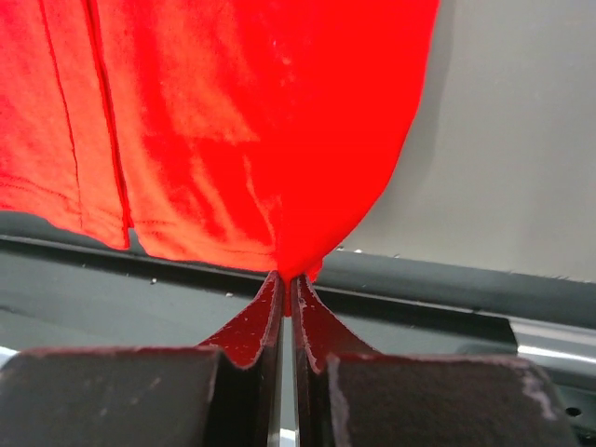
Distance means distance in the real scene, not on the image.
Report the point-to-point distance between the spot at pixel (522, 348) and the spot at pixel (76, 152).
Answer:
0.238 m.
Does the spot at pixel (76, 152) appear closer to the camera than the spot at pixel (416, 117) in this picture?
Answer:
No.
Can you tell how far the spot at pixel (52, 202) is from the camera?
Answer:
0.207 m.
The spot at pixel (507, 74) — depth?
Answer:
0.119 m.
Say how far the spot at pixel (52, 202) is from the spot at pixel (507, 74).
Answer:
0.231 m.
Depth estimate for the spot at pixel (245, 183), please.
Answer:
0.162 m.
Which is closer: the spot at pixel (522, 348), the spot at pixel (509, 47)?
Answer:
The spot at pixel (509, 47).
